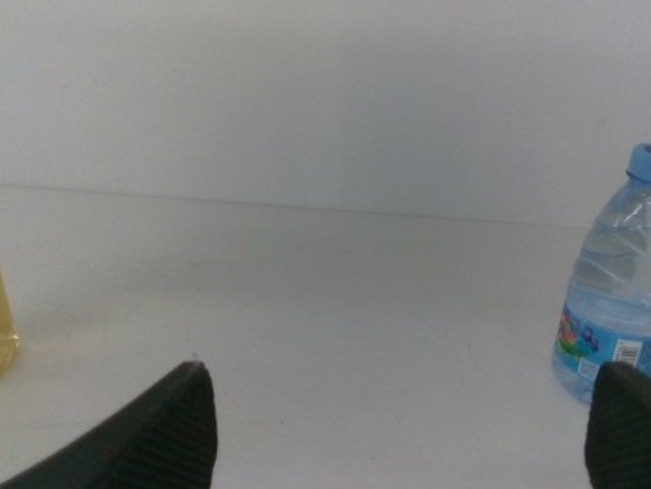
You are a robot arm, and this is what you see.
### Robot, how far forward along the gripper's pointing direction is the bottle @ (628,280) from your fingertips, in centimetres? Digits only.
23

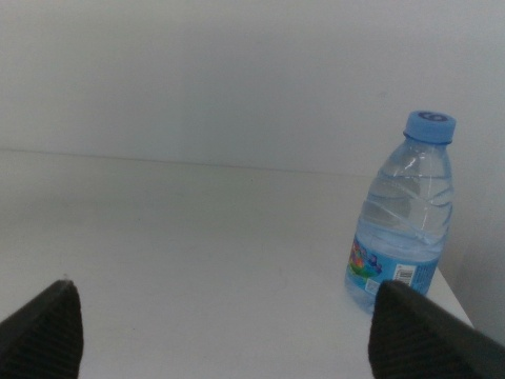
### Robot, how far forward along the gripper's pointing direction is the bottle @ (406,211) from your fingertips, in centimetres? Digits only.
23

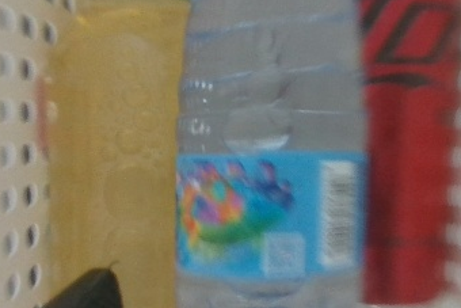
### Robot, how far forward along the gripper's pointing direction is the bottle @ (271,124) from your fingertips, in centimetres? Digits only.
9

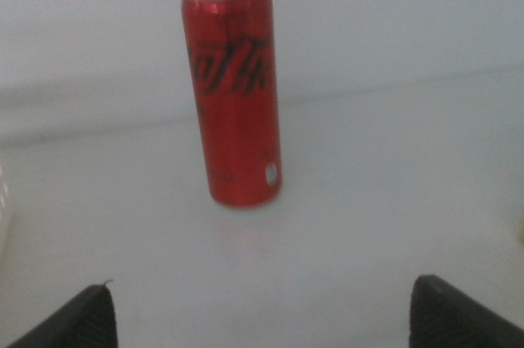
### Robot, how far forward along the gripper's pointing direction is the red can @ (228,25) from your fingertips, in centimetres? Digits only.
18

